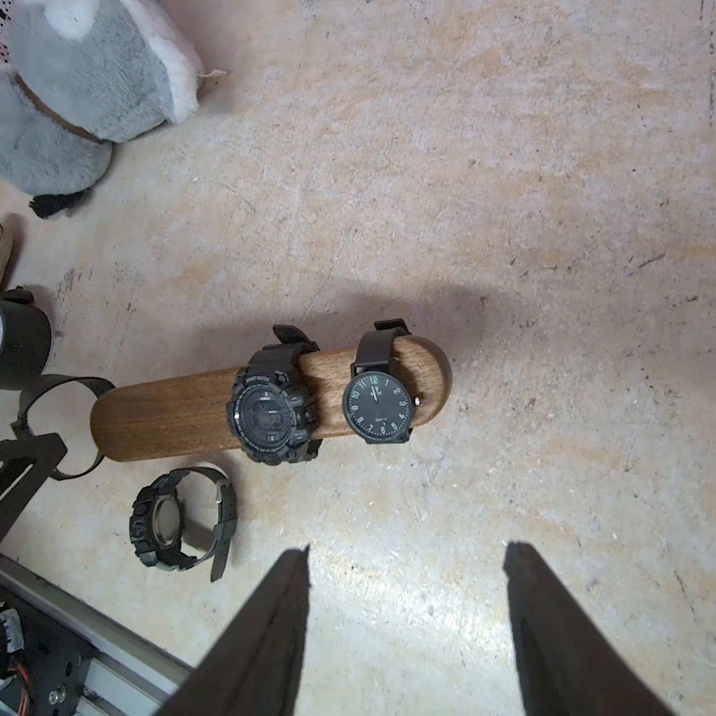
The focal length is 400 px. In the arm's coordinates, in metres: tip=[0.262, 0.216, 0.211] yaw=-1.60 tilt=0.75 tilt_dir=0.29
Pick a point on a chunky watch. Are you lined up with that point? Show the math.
Chunky watch: pixel (273, 416)
Spot straight below the gripper: (484, 500)
Error right in the image ~ -0.108 m
Error up in the image ~ 0.048 m
Image right, in the arm's axes = (cos(yaw), sin(yaw)) = (cos(-1.60), sin(-1.60)) = (-0.029, -1.000)
Image up, in the arm's axes = (-sin(yaw), cos(yaw)) = (1.000, -0.029)
Move = error right * image right + error up * image up = -0.108 * (-0.029, -1.000) + 0.048 * (1.000, -0.029) = (0.051, 0.107) m
New position = tip + move = (0.262, 0.216) + (0.051, 0.107) = (0.313, 0.323) m
Distance to move = sqrt(0.051**2 + 0.107**2) = 0.119 m
Lined up (within 0.02 m)? 0.119 >= 0.02, so no
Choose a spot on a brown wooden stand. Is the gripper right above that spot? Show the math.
Brown wooden stand: pixel (166, 419)
Spot straight below the gripper: (484, 500)
Error right in the image ~ -0.200 m
Error up in the image ~ 0.048 m
Image right, in the arm's axes = (cos(yaw), sin(yaw)) = (cos(-1.60), sin(-1.60)) = (-0.029, -1.000)
Image up, in the arm's axes = (-sin(yaw), cos(yaw)) = (1.000, -0.029)
Move = error right * image right + error up * image up = -0.200 * (-0.029, -1.000) + 0.048 * (1.000, -0.029) = (0.054, 0.199) m
New position = tip + move = (0.262, 0.216) + (0.054, 0.199) = (0.316, 0.415) m
Distance to move = sqrt(0.054**2 + 0.199**2) = 0.206 m
Lined up (within 0.02 m)? 0.206 >= 0.02, so no
